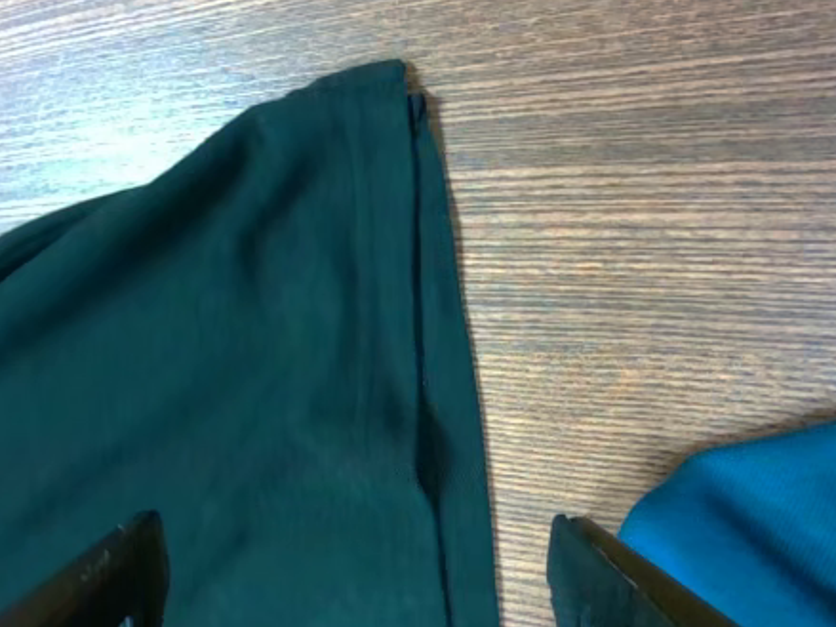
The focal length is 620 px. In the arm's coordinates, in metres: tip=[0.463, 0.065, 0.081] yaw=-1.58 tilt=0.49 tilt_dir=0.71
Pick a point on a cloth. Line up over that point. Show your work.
Cloth: at (183, 357)
Spot straight below the gripper: (475, 418)
Offset right in the image ≈ -0.103 m
Offset up in the image ≈ 0.013 m
Image right, in the arm's axes = (cos(yaw), sin(yaw)) = (cos(-1.58), sin(-1.58)) = (-0.009, -1.000)
Image up, in the arm's axes = (-sin(yaw), cos(yaw)) = (1.000, -0.009)
Move = offset right · image right + offset up · image up = -0.103 · (-0.009, -1.000) + 0.013 · (1.000, -0.009) = (0.014, 0.103) m
New position = tip + move = (0.463, 0.065) + (0.014, 0.103) = (0.477, 0.168) m
Distance to move = √(0.014² + 0.103²) = 0.104 m
Lined up to begin with (within 0.02 m)? 0.104 ≥ 0.02, so no
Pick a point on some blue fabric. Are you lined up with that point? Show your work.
Blue fabric: at (816, 526)
Spot straight below the gripper: (475, 418)
Offset right in the image ≈ 0.082 m
Offset up in the image ≈ -0.017 m
Image right, in the arm's axes = (cos(yaw), sin(yaw)) = (cos(-1.58), sin(-1.58)) = (-0.009, -1.000)
Image up, in the arm's axes = (-sin(yaw), cos(yaw)) = (1.000, -0.009)
Move = offset right · image right + offset up · image up = 0.082 · (-0.009, -1.000) + (-0.017) · (1.000, -0.009) = (-0.018, -0.082) m
New position = tip + move = (0.463, 0.065) + (-0.018, -0.082) = (0.445, -0.017) m
Distance to move = √((-0.018)² + (-0.082)²) = 0.084 m
Lined up (within 0.02 m)? 0.084 ≥ 0.02, so no
